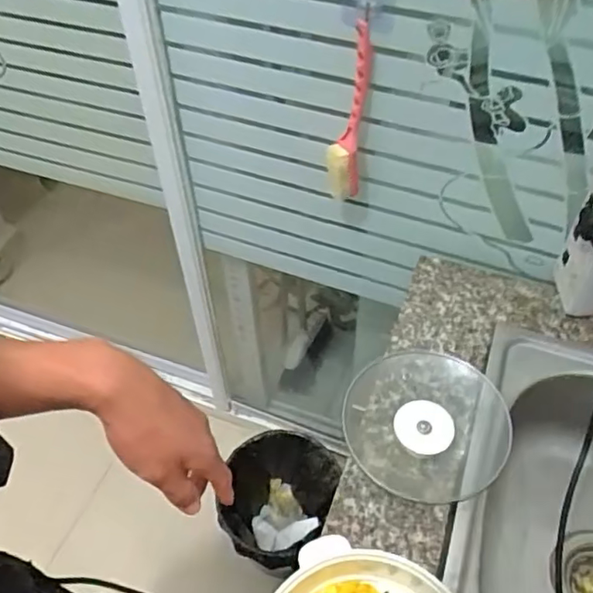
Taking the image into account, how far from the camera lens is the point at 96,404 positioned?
368mm

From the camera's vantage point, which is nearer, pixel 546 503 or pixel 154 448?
pixel 154 448

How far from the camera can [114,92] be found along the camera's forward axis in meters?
0.88

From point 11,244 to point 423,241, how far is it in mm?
1713

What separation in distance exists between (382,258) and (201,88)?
0.35 meters

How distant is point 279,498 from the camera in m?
1.29

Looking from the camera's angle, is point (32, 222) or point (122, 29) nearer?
point (122, 29)

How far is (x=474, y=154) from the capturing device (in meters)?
0.69

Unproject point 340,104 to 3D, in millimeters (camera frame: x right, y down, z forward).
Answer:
(53, -230, 696)

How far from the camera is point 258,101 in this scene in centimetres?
75.2

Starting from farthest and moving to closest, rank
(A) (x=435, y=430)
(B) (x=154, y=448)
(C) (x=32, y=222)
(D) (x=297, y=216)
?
(C) (x=32, y=222) → (D) (x=297, y=216) → (A) (x=435, y=430) → (B) (x=154, y=448)

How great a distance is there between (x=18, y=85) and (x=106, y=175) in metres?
0.19

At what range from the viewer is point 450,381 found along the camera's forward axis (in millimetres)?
626

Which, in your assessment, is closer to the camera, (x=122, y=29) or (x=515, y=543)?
(x=515, y=543)

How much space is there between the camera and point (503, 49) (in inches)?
22.52

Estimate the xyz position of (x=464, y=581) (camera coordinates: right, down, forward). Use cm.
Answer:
(14.9, 25.3, 50.4)

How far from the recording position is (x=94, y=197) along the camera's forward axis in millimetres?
1969

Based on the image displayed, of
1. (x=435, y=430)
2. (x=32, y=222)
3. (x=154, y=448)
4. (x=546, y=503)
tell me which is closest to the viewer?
(x=154, y=448)

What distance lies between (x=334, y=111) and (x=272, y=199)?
0.19m

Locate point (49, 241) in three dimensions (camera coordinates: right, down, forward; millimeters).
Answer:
(-879, -196, 2057)

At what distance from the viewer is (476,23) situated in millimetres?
576

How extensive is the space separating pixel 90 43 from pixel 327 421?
95.4cm

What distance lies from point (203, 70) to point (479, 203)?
1.286 feet
